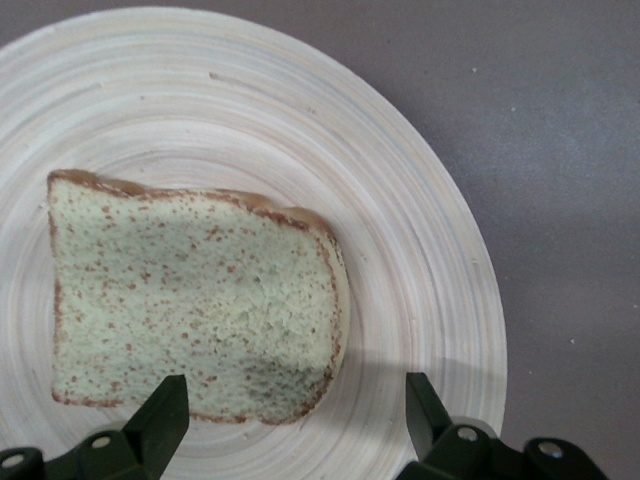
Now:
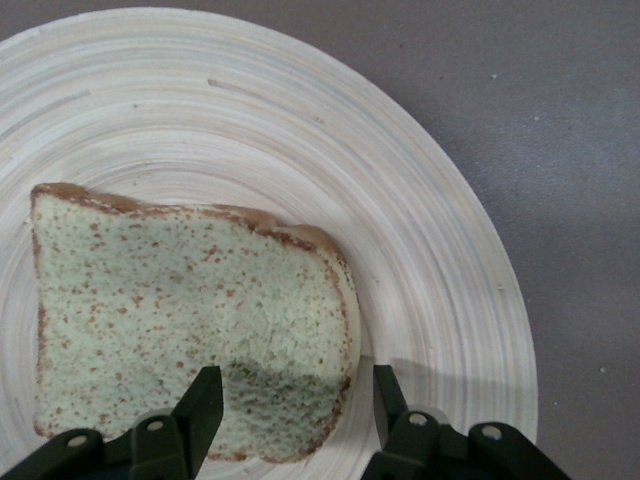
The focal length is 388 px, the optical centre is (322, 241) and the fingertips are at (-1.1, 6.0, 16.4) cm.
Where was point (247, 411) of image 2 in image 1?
[246, 377]
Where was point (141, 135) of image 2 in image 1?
[148, 125]
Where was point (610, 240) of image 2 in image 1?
[580, 222]
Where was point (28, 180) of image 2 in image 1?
[43, 167]
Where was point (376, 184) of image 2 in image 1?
[363, 169]
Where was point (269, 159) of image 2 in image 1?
[266, 147]
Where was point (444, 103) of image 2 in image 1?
[428, 95]
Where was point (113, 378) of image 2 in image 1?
[124, 349]
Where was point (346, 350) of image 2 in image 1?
[336, 320]
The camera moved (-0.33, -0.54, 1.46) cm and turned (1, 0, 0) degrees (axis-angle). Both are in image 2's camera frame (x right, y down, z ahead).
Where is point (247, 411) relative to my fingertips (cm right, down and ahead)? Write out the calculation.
Match in image 1: (246, 377)
Lens distortion: small
With the camera's turn undone = (246, 377) rotated by (-1, 0, 0) degrees = (246, 385)
Shift in y = 385 - 411 = -26 px
Pixels from centre = 385 - 241 = 144 px
Depth = (focal length * move down - pixels from centre * move ahead) / shift = (388 * (-0.54) - 144 * 1.46) / (-26) = (-209.52 - 210.24) / (-26) = -419.76 / (-26) = 16.1 cm
Right of the camera = (x - centre x) * depth / focal length = (247 - 322) * 16.1 / 388 = -3.1 cm
Down from the camera = (y - centre y) * depth / focal length = (411 - 241) * 16.1 / 388 = 7.1 cm
From the fingertips = (right, down, depth) - fingertips = (-3.1, 7.1, 16.1) - (-1.1, 6.0, 16.4) = (-2.0, 1.1, -0.3) cm
Between the fingers? maybe
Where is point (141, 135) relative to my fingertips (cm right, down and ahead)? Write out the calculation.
Match in image 1: (148, 125)
Lens distortion: small
With the camera's turn undone = (148, 125) rotated by (-1, 0, 0) degrees = (149, 132)
Shift in x = 149 - 141 = 8 px, too small to triangulate
Estimated depth ~ 16.2 cm
Right of the camera = (x - centre x) * depth / focal length = (141 - 322) * 16.2 / 388 = -7.6 cm
Down from the camera = (y - centre y) * depth / focal length = (135 - 241) * 16.2 / 388 = -4.4 cm
From the fingertips = (right, down, depth) - fingertips = (-7.6, -4.4, 16.2) - (-1.1, 6.0, 16.4) = (-6.5, -10.4, -0.2) cm
Between the fingers? no
